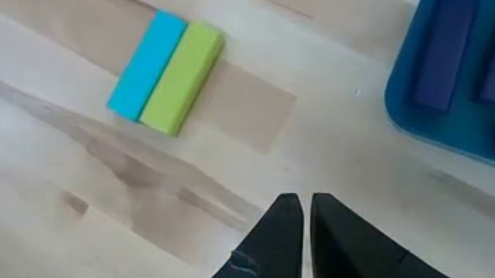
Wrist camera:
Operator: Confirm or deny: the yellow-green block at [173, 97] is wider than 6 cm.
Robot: nope
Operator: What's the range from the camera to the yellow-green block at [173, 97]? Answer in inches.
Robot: 12.2 in
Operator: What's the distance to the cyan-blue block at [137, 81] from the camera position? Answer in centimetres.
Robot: 31.6 cm
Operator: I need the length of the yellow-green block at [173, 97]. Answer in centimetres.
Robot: 7.5 cm
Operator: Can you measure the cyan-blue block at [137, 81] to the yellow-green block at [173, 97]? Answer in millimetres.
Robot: 29 mm
